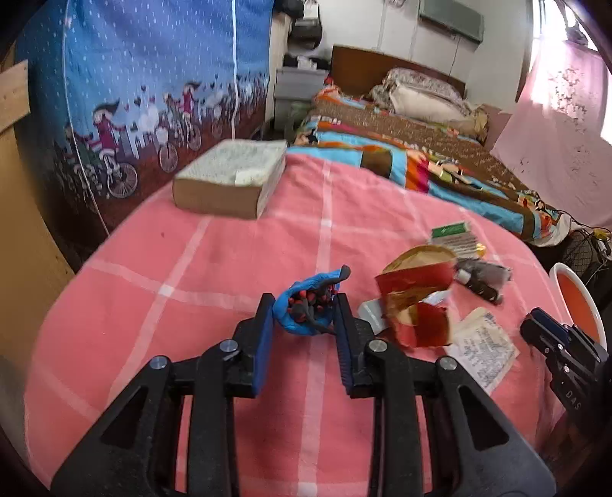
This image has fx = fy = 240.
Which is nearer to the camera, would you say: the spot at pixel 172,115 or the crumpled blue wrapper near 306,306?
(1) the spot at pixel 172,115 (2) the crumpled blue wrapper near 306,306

2

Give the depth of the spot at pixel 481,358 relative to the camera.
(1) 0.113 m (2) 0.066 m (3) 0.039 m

1

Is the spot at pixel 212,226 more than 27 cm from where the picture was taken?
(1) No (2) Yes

1

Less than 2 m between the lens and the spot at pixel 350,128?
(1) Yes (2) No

1

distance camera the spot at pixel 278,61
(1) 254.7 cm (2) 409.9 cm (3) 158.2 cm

3

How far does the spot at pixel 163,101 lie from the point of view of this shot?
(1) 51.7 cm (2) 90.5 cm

1

